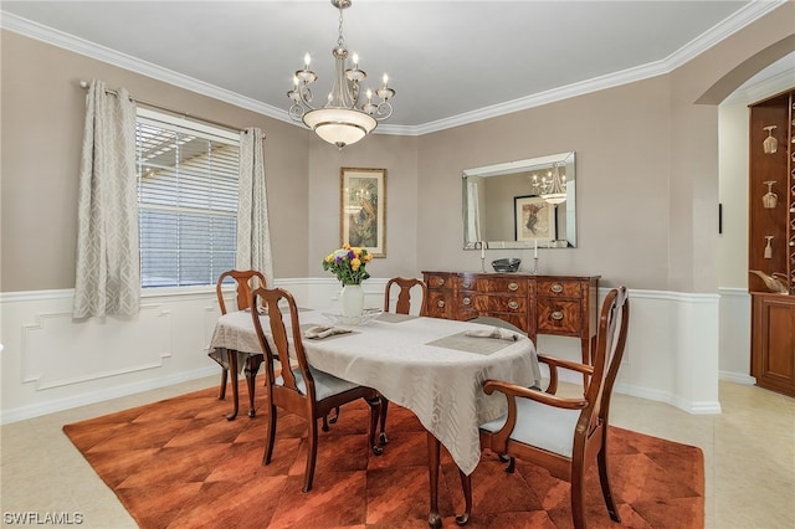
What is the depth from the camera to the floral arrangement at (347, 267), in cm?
249.0
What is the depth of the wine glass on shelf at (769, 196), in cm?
365.0
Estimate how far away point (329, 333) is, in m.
2.29
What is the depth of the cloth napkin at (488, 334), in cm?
215.0
